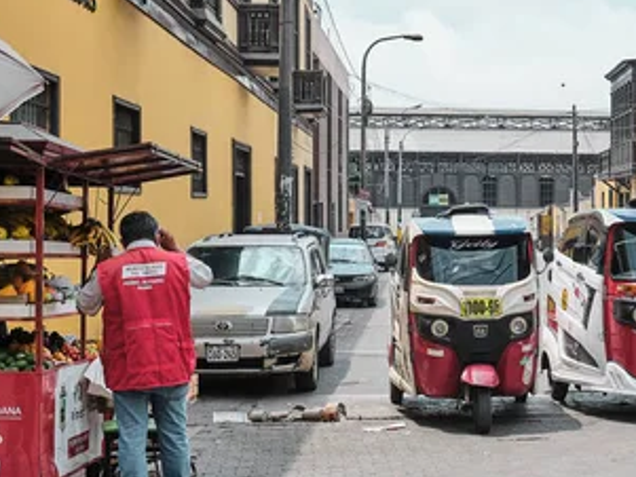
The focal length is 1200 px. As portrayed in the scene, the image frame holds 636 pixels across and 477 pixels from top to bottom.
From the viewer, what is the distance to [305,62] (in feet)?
127

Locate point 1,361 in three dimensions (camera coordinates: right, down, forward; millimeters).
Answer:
(-1941, 764, 7598)

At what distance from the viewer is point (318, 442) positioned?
1055 centimetres

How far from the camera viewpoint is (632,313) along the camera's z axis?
11353 millimetres

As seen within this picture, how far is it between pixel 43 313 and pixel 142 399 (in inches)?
33.0

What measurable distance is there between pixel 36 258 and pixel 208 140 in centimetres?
1450

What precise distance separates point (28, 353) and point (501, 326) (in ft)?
16.1

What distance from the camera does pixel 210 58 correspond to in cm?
2173

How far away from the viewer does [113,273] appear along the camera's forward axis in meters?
7.47

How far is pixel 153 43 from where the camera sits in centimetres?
1756

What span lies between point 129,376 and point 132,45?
9719 millimetres

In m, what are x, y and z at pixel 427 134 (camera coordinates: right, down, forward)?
(7.13, -6.78, 77.80)

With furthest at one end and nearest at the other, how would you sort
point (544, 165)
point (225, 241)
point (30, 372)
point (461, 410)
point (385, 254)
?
point (544, 165) → point (385, 254) → point (225, 241) → point (461, 410) → point (30, 372)

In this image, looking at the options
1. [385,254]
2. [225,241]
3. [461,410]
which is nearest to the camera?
[461,410]

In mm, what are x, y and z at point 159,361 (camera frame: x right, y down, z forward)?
(-953, 749, 7375)

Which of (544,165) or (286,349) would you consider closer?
(286,349)

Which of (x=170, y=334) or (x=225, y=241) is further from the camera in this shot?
(x=225, y=241)

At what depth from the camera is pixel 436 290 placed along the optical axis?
11218 mm

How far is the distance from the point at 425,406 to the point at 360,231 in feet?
104

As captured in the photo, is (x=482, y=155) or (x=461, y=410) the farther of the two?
(x=482, y=155)

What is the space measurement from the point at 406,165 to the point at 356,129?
14.1 feet

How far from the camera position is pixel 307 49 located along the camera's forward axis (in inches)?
1540

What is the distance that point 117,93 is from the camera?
618 inches
